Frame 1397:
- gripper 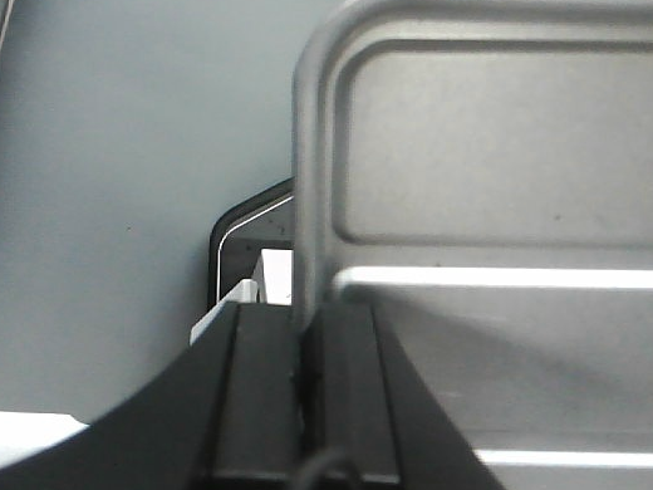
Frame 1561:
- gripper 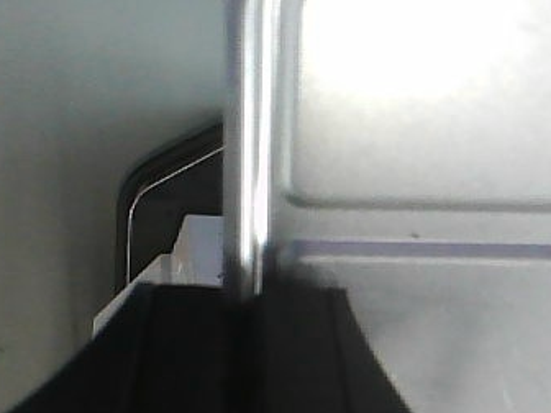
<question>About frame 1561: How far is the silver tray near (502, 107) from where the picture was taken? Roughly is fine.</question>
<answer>about 5 inches</answer>
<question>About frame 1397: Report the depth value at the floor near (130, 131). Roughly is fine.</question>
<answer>about 38 inches</answer>
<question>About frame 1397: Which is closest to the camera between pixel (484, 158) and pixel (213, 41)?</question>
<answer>pixel (484, 158)</answer>
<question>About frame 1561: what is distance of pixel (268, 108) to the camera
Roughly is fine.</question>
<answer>about 5 inches</answer>
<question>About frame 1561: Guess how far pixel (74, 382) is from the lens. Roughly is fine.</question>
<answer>about 4 inches</answer>
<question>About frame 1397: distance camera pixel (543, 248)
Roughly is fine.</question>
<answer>about 6 inches</answer>
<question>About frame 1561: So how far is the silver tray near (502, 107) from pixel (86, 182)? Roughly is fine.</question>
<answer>about 36 inches</answer>
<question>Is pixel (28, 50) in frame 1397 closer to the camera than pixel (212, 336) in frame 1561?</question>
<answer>no</answer>
